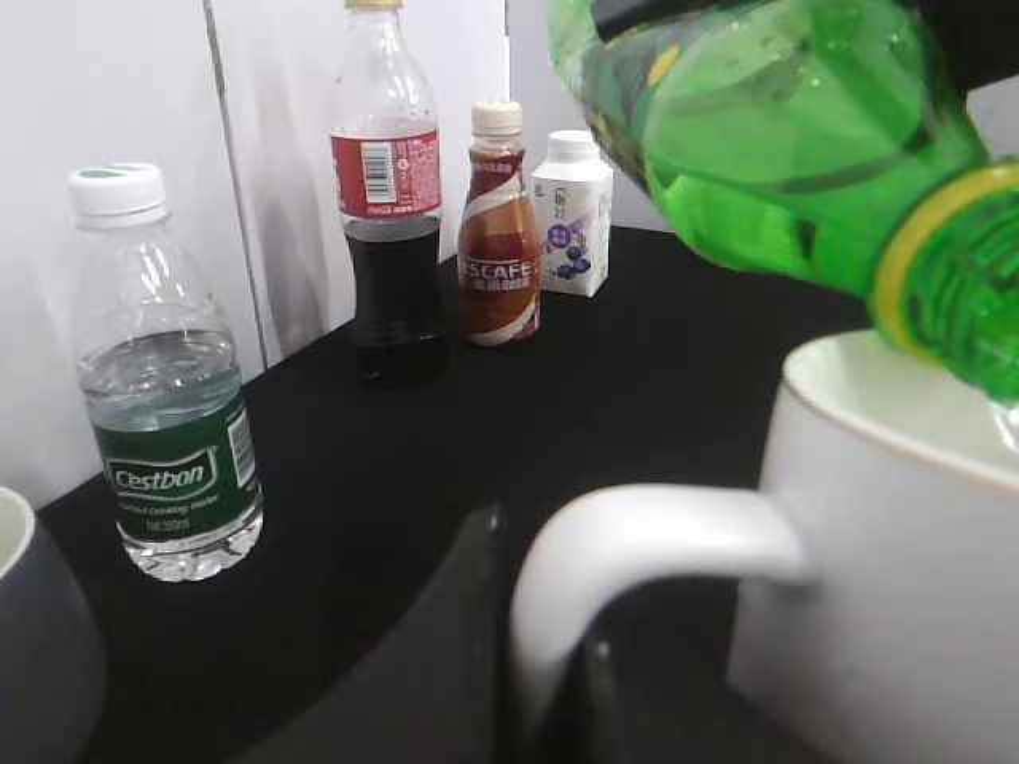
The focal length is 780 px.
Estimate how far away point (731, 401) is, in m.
0.477
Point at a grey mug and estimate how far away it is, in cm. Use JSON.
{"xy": [40, 637], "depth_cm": 23.8}
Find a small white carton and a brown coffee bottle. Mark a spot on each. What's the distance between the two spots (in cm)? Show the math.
Small white carton: pixel (573, 191), depth ≈ 61.6 cm
Brown coffee bottle: pixel (499, 231), depth ≈ 52.6 cm
Offset in the image plane ≈ 7.3 cm
Depth offset = 61.6 - 52.6 = 9.0 cm
Total distance = √(offset in the image plane² + depth offset²) = √(7.3² + 9.0²) = 11.6 cm
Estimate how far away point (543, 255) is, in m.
0.643
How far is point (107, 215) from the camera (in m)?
0.288
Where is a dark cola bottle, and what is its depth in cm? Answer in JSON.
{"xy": [387, 191], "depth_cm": 44.8}
